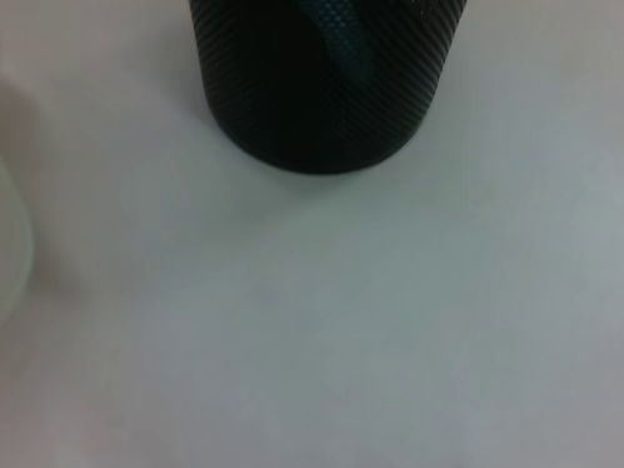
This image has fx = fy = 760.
[request] Am I right that the pen holder located at 327,49 is closer to the camera than the spot at 327,319, or not?
[reply] yes
[request] the camera and the spot at 225,294 more than 40 cm apart?
[reply] no
[request] If I'm looking through this camera, how far away is the spot at 459,253? No need to be exact.
[reply] About 24 cm from the camera.
